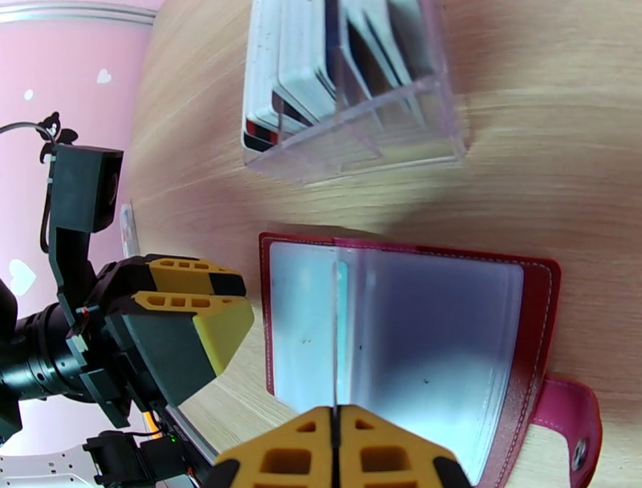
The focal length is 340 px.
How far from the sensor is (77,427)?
487mm

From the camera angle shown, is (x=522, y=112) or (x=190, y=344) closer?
(x=522, y=112)

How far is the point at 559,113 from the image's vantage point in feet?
0.287

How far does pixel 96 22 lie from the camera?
42.7 centimetres

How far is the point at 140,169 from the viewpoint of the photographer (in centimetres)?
44.0

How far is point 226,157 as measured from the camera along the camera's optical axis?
237 millimetres

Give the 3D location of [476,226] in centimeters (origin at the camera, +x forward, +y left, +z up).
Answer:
(11.6, -5.3, 0.9)

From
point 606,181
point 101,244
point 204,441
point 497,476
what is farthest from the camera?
point 101,244

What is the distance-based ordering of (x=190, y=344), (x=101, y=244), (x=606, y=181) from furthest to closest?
(x=101, y=244), (x=190, y=344), (x=606, y=181)

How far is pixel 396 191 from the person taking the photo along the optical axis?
139 millimetres

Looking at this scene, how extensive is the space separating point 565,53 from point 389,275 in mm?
115

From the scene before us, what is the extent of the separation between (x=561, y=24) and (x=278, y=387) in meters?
0.232

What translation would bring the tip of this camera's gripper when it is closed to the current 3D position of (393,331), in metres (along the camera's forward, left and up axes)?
(0.043, -0.023, 0.017)

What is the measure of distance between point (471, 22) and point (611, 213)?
0.304 ft

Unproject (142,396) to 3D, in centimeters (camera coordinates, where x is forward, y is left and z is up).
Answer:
(14.8, 10.3, -7.8)

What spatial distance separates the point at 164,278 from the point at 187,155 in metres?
0.158

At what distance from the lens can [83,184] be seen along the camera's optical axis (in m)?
0.125

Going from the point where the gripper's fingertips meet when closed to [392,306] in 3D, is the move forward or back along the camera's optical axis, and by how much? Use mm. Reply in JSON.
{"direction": "forward", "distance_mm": 43}

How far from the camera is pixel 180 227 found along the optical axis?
31.0 cm

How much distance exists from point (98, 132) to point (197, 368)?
60.1 centimetres

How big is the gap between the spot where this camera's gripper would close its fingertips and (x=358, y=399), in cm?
6.1

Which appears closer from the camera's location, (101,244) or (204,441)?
(204,441)

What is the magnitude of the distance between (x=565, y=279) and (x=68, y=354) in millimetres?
236

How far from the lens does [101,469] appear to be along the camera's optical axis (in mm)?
256

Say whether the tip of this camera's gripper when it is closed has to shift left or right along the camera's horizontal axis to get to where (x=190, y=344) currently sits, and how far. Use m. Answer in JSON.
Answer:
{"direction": "left", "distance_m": 0.069}

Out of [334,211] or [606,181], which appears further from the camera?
[334,211]

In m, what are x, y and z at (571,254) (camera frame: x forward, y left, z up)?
(0.090, -0.080, -0.001)
